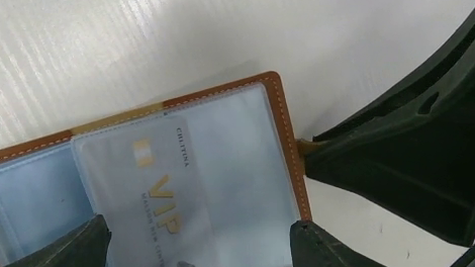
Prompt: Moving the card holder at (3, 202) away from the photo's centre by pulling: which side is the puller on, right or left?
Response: left

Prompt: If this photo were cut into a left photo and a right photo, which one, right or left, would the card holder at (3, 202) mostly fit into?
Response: left

